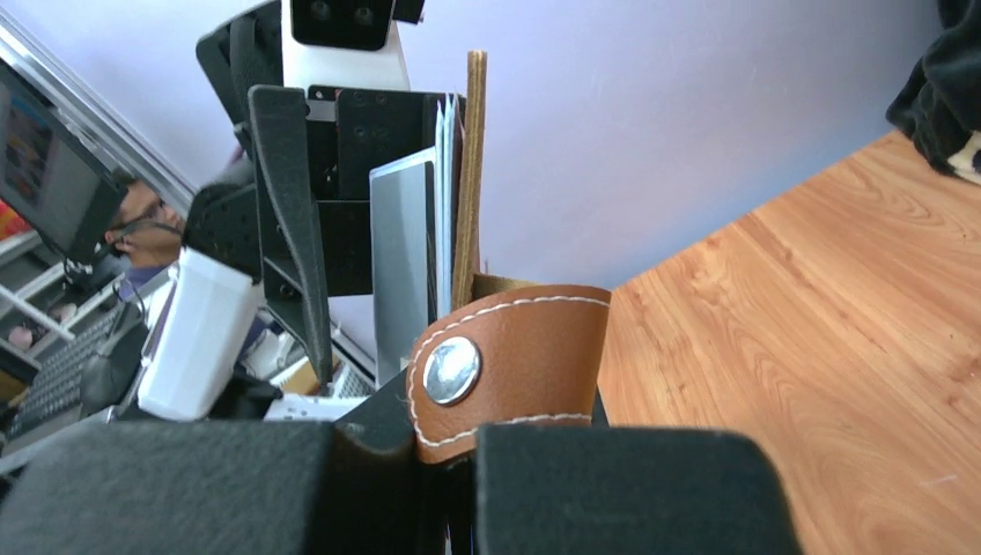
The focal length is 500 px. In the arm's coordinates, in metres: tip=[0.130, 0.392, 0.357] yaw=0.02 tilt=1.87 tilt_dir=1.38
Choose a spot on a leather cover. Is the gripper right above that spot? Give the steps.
Leather cover: pixel (532, 326)
Going straight down, the gripper lands: below the picture
Gap right in the picture ≈ 0.036 m
Gap up in the picture ≈ -0.057 m, ignoring height (the point only appears above the landing spot because of the viewpoint)
Picture right, in the arm's axes = (cos(yaw), sin(yaw)) = (cos(0.02), sin(0.02)) = (1.000, 0.020)
Picture up, in the arm's axes = (-sin(yaw), cos(yaw)) = (-0.020, 1.000)
Move = gap right * picture right + gap up * picture up = 0.036 * (1.000, 0.020) + (-0.057) * (-0.020, 1.000) = (0.037, -0.056) m
New position = tip + move = (0.130, 0.392) + (0.037, -0.056) = (0.167, 0.336) m
Length of the move = sqrt(0.037^2 + (-0.056)^2) = 0.067 m
Lined up (within 0.02 m)? 0.067 >= 0.02, so no
